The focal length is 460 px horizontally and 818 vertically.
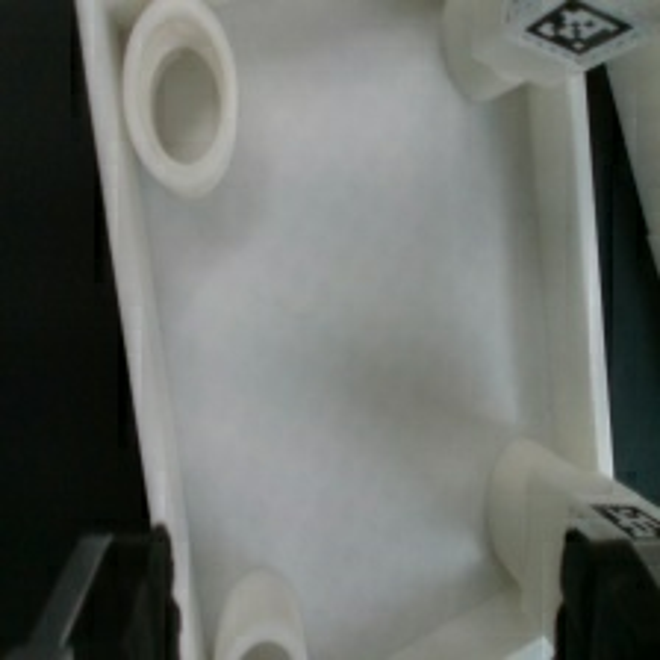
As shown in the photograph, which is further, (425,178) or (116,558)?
(425,178)

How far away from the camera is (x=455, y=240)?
189mm

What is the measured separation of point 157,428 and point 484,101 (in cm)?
14.1

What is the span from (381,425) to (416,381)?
0.018 m

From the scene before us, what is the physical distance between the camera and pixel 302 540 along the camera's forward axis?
0.594ft

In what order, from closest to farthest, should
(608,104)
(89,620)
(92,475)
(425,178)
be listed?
1. (89,620)
2. (92,475)
3. (425,178)
4. (608,104)

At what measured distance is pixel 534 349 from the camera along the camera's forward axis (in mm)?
199

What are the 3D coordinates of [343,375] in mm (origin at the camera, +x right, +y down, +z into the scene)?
(3, 11, 181)

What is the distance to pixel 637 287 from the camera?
214 millimetres

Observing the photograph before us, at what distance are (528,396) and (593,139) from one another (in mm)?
70

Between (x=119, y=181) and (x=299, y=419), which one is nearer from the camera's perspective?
(x=119, y=181)

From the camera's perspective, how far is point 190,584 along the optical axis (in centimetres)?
16.0

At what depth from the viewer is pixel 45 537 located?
161 mm

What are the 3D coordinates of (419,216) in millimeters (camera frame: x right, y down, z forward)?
(34, -24, 185)

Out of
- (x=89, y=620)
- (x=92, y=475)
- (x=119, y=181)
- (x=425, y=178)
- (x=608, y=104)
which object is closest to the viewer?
(x=89, y=620)

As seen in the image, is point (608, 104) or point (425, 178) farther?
point (608, 104)

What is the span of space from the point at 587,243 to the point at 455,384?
0.057 metres

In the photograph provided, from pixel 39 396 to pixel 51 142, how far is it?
48 mm

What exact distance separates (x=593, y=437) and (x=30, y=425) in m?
0.204

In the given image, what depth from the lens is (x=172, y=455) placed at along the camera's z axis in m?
0.162

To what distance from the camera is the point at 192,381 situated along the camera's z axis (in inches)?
6.64

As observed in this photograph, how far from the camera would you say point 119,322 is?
0.163 meters

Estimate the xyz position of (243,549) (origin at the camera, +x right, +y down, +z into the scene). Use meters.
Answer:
(-0.035, 0.048, 0.176)
